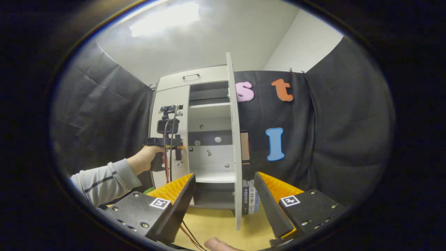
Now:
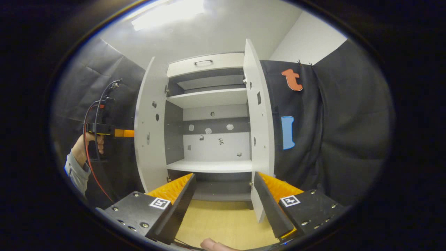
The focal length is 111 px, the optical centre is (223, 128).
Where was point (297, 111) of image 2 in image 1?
[287, 122]
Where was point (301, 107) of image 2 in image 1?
[292, 117]
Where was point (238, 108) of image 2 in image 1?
[225, 121]
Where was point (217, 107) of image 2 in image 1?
[205, 120]
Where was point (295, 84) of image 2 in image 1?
[285, 94]
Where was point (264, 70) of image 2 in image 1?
[254, 81]
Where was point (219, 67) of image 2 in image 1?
[205, 81]
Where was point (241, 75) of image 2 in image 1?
[226, 89]
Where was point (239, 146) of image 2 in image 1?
[227, 158]
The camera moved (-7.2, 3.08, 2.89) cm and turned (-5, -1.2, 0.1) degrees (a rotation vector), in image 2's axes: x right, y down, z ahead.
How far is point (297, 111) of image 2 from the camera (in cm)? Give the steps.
Same point in image 1: (287, 122)
Lens distortion: too large to triangulate
Depth ≈ 78.3 cm
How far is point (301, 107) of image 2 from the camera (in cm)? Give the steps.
Same point in image 1: (292, 117)
Lens distortion: too large to triangulate
Depth ≈ 77.3 cm
